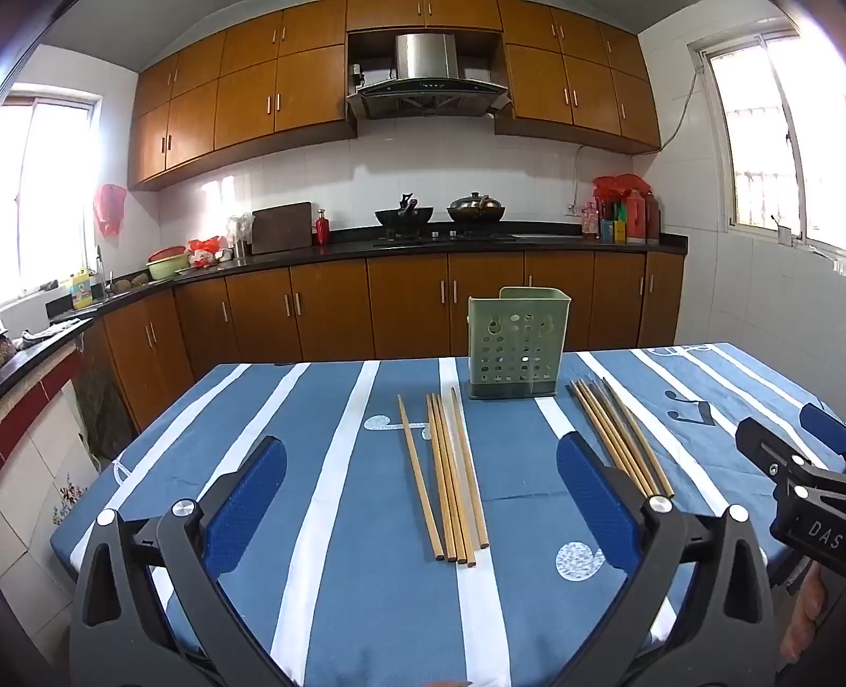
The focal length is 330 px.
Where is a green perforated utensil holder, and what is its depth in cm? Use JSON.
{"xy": [518, 330], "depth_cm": 40.4}
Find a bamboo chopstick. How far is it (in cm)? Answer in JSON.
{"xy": [406, 428], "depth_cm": 38.3}
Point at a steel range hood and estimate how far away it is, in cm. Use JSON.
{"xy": [427, 86], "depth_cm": 128.8}
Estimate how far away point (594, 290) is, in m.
1.575
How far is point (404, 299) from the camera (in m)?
1.540
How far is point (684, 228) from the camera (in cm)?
147.8
